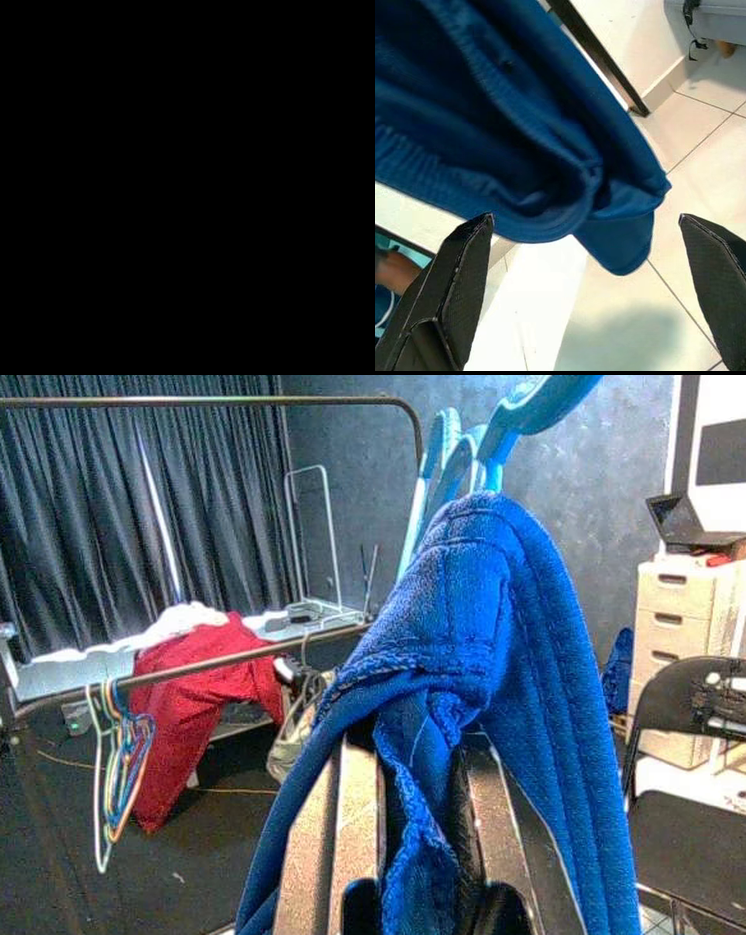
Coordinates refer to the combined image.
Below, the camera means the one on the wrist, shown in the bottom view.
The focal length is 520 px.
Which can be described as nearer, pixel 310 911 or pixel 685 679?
pixel 310 911

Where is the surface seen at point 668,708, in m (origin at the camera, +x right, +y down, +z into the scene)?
(0.594, 0.107, 1.041)

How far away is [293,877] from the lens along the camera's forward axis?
0.217 ft

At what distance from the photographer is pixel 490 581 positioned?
0.315 feet

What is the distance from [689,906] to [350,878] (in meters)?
1.107

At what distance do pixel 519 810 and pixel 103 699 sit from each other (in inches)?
35.33

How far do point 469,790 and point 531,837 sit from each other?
11 millimetres

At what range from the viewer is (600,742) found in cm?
9.9

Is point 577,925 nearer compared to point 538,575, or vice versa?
point 577,925

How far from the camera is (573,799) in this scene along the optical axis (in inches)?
3.81

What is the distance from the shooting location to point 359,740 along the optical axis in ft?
0.274

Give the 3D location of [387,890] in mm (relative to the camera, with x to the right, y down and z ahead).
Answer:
(2, 30, 66)

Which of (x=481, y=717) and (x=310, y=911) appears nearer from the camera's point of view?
(x=310, y=911)

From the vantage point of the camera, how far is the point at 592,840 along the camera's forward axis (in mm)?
96

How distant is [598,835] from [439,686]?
4.3 cm

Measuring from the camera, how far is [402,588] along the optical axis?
0.334 ft

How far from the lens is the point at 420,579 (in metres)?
0.099
